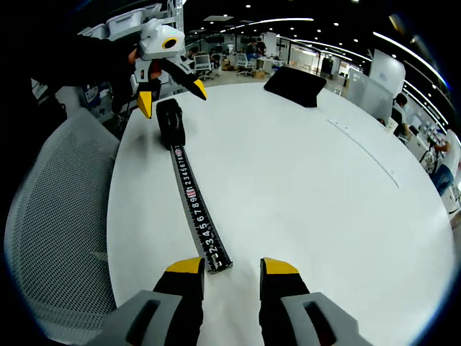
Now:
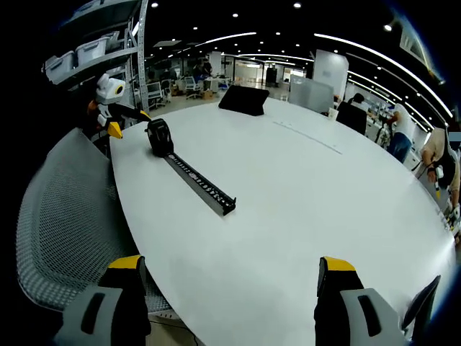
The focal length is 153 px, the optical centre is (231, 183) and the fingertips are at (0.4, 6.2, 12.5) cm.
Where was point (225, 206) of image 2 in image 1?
[217, 265]
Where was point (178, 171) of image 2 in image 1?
[178, 180]
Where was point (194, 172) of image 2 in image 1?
[195, 188]
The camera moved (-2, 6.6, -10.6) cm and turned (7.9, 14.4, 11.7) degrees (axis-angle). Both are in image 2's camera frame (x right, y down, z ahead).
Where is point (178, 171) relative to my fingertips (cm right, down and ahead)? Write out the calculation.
Match in image 1: (178, 180)
Lens distortion: small
Without the rotation = (178, 180) rotated by (-7.9, -14.4, -11.7) degrees = (132, 219)
Parallax in y = 219 - 171 = 48 px
Pixels from centre = 219 - 183 = 36 px
Depth = (focal length × move down - pixels from centre × move ahead) / parallax = (153 × 6.6 - 36 × (-10.6)) / 48 = (1009.8 - (-381.6)) / 48 = 1391.4 / 48 = 29.0 cm
Right of the camera ≈ -10.3 cm
Down from the camera ≈ -2.3 cm
Offset = (right, down, depth) - fingertips = (-10.3, -2.3, 29.0) - (0.4, 6.2, 12.5) = (-10.7, -8.5, 16.5) cm
If I closed now, would that point be between the fingertips? no
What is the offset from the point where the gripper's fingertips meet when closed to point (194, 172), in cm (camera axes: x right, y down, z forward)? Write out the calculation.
Match in image 1: (195, 188)
Lens distortion: small
Without the rotation = (195, 188) rotated by (-7.9, -14.4, -11.7) degrees = (154, 223)
Parallax in y = 223 - 172 = 51 px
Pixels from centre = 223 - 183 = 40 px
Depth = (focal length × move down - pixels from centre × move ahead) / parallax = (153 × 6.6 - 40 × (-10.6)) / 51 = (1009.8 - (-424)) / 51 = 1433.8 / 51 = 28.1 cm
Right of the camera = (x - centre x) × depth / focal length = (194 - 231) × 28.1 / 153 = -6.8 cm
Down from the camera = (y - centre y) × depth / focal length = (172 - 183) × 28.1 / 153 = -2.0 cm
Offset = (right, down, depth) - fingertips = (-6.8, -2.0, 28.1) - (0.4, 6.2, 12.5) = (-7.2, -8.2, 15.6) cm
If I closed now, would that point be between the fingertips? no
